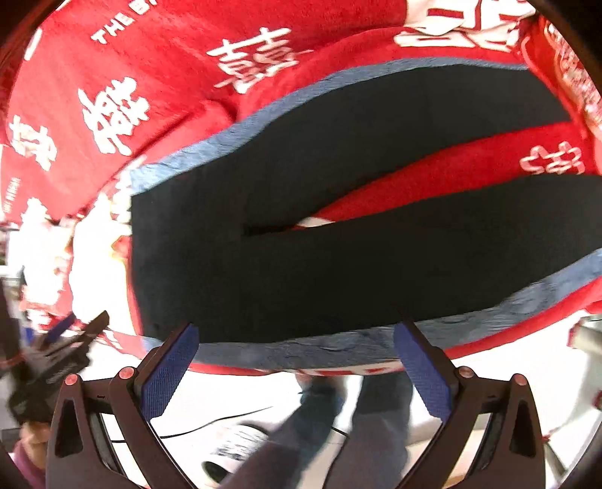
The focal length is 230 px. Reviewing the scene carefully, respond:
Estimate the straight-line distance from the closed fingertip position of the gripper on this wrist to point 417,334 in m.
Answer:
0.066

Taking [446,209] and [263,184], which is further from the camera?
[263,184]

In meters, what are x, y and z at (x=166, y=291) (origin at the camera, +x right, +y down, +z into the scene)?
(-0.205, 0.055, 0.326)

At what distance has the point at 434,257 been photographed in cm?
20.2

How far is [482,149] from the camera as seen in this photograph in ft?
0.625

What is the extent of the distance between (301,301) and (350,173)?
0.154 meters

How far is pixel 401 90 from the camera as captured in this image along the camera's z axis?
22.4 centimetres

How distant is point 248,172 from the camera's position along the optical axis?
305mm

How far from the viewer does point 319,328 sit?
251 mm

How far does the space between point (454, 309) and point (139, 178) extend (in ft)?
1.764

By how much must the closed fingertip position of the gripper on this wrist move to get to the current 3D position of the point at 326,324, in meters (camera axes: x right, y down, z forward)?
(0.032, 0.039, 0.118)

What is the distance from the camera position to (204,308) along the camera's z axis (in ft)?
0.991

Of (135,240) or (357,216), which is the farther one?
(135,240)

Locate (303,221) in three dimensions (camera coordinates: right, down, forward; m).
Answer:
(0.009, -0.041, 0.271)

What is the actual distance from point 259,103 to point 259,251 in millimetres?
275

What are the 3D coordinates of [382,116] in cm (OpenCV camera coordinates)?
(10.6, -17.1, 23.2)

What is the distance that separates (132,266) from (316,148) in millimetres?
384

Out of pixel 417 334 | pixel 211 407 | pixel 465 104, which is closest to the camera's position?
pixel 417 334

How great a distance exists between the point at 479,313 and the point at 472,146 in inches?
7.66

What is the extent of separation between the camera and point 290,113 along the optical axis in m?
0.285

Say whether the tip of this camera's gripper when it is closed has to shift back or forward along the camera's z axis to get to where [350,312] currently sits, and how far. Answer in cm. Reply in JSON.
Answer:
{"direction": "forward", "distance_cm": 10.7}

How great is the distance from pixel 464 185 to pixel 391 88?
0.516 ft

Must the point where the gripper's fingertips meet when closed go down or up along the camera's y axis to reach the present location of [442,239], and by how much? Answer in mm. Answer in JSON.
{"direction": "up", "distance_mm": 54}

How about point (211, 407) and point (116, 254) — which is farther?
point (211, 407)

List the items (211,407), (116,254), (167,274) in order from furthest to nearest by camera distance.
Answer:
1. (211,407)
2. (116,254)
3. (167,274)

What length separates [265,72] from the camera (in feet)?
1.179

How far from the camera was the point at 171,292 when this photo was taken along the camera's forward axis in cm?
32.3
